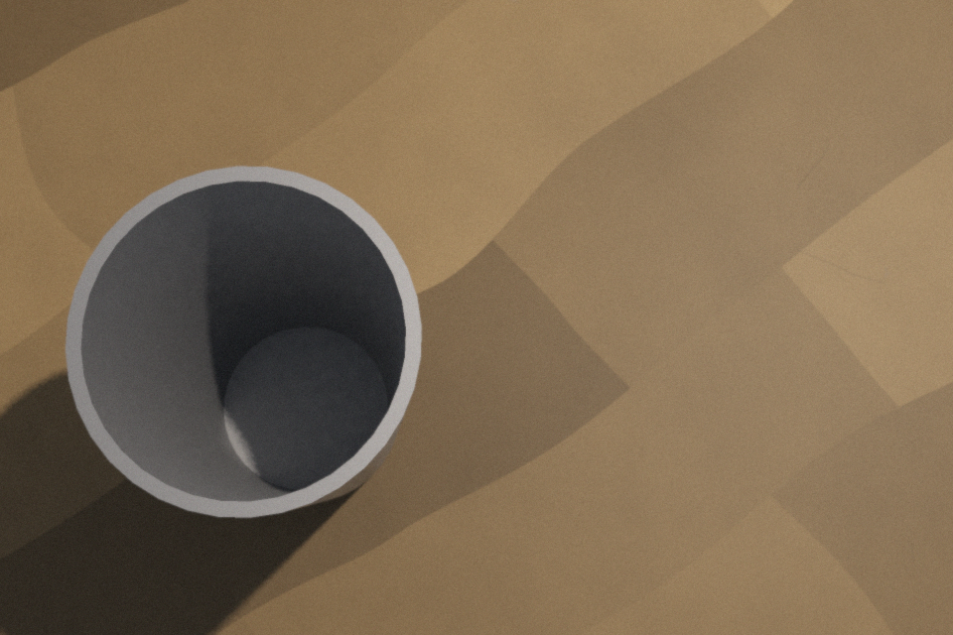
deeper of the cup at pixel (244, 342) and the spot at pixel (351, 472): The cup at pixel (244, 342).
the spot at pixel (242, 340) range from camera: 41.9 cm.
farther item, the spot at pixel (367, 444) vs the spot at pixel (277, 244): The spot at pixel (277, 244).
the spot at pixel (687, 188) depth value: 43.9 cm.
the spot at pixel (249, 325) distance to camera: 41.4 cm.
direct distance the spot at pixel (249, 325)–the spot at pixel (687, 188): 12.0 cm.
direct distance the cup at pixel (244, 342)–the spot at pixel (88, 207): 5.9 cm.
